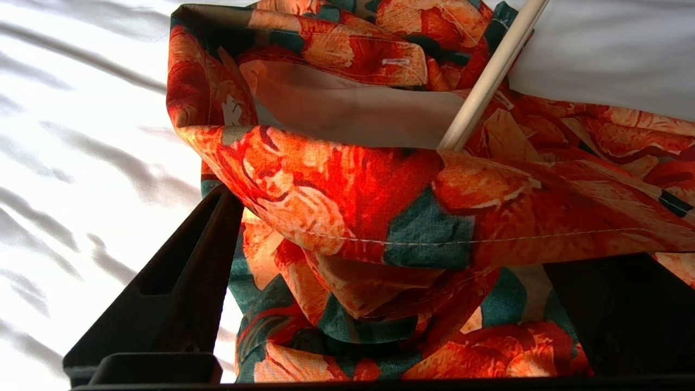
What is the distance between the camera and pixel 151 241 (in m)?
0.226

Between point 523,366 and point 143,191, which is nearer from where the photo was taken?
point 523,366

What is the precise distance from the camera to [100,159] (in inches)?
9.99

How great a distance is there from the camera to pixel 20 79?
287mm

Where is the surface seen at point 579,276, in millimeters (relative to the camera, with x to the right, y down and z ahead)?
(64, 21, 97)

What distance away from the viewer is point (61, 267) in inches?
8.86

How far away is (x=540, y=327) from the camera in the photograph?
0.530 feet

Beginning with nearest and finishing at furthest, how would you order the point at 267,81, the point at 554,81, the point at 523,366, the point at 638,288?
1. the point at 638,288
2. the point at 523,366
3. the point at 267,81
4. the point at 554,81

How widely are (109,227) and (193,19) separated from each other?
0.496 ft

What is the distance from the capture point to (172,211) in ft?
0.759

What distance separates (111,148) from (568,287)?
11.46 inches

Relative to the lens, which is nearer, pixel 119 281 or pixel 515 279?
pixel 515 279

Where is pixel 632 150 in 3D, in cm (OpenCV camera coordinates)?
(16.0, -2.8, 19.6)

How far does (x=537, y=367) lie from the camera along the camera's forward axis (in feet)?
0.512

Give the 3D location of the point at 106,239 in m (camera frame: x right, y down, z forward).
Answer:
(-0.158, 0.026, 0.229)

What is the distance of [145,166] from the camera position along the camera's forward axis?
248 millimetres

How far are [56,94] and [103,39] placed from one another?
60 mm

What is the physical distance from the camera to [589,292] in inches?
3.67

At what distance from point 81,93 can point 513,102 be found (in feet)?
1.039

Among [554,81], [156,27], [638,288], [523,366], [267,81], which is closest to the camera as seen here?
[638,288]

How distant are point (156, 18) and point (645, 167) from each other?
0.372 m

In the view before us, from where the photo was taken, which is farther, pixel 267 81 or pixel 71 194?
pixel 71 194

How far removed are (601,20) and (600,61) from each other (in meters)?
0.036
